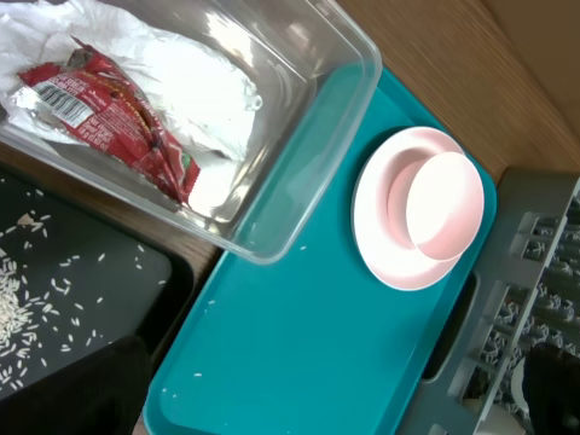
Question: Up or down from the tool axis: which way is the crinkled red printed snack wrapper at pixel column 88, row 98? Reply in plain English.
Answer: The gripper should go up.

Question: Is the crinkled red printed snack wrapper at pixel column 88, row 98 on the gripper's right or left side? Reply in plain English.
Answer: Going by the photo, left.

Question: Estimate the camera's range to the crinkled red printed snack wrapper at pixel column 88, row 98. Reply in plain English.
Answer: It's roughly 24.4 cm from the lens.

